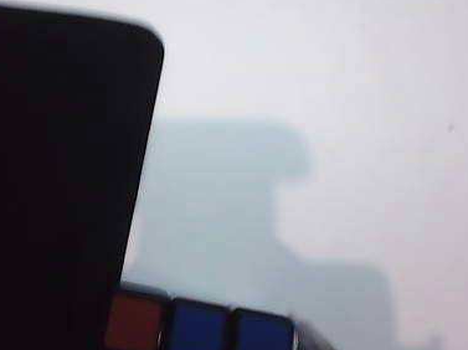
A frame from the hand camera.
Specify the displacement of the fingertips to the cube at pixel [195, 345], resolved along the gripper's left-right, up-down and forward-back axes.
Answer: Right by 0.021m, down by 0.072m, forward by 0.047m
